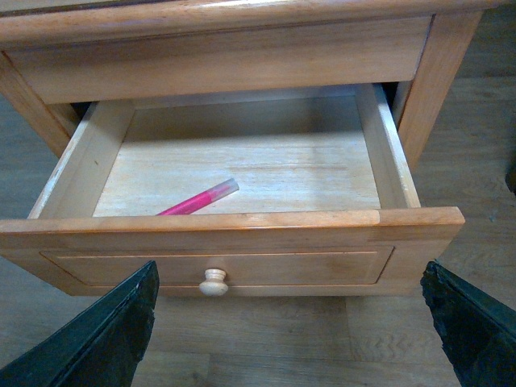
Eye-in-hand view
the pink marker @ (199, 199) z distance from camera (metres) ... 0.36
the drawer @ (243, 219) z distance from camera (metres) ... 0.22
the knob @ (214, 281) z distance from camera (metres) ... 0.27
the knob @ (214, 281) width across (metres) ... 0.02
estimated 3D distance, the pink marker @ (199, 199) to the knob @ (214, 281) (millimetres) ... 119
